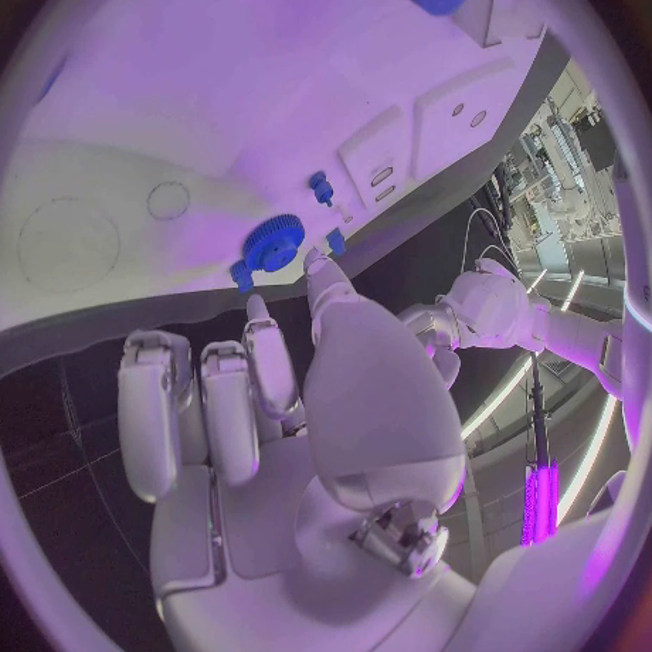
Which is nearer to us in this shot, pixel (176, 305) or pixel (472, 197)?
pixel (176, 305)
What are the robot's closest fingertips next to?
Some blue parts
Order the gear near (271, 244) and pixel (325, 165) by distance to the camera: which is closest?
pixel (325, 165)
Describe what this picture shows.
A pale robotic hand reaches toward a light-coloured work surface holding several blue parts, with another robotic hand and a bright room in the background.
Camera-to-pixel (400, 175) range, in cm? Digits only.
16.7
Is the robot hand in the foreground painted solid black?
No, it's pale, whitish.
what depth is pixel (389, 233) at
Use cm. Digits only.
40.3
